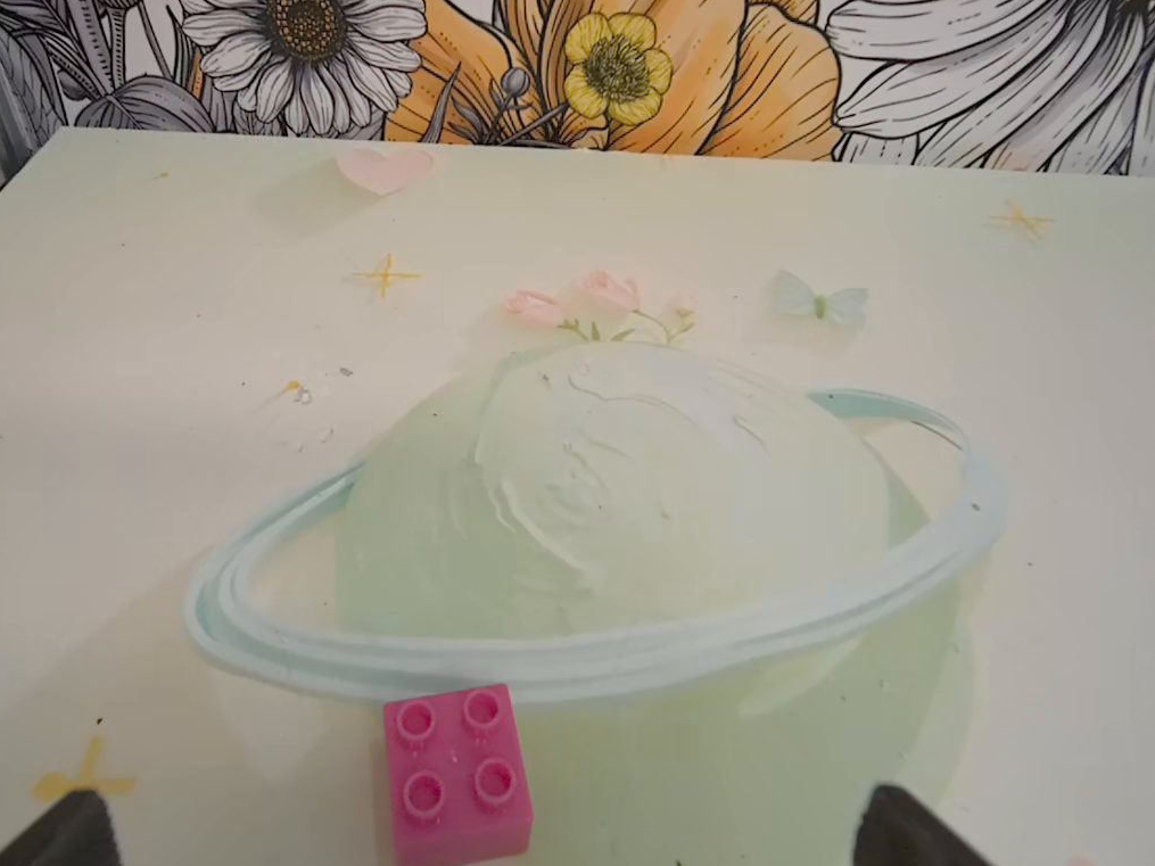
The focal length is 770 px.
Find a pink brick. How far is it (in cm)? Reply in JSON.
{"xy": [454, 794], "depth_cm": 17.1}
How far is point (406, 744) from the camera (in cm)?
17.7
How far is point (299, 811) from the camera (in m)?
0.186
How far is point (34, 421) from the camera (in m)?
0.273
